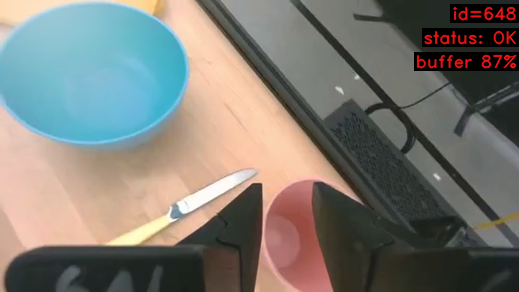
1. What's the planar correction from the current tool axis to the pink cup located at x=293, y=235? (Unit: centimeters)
Shift 2 cm to the right and 13 cm down.
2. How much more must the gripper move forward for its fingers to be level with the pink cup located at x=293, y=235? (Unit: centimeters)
Around 13 cm forward.
